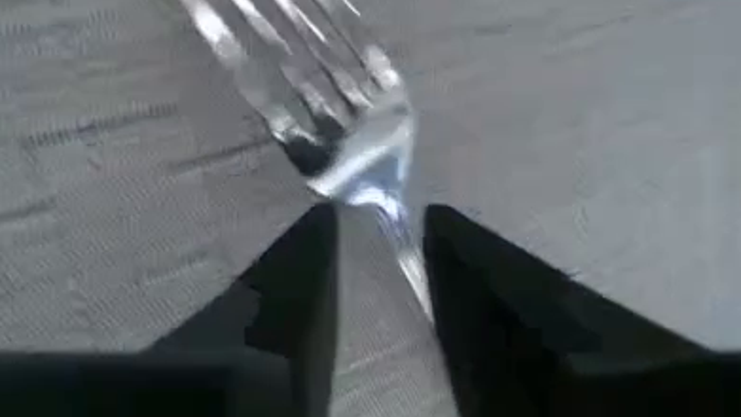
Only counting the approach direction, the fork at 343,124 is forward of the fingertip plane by 4.3 centimeters.
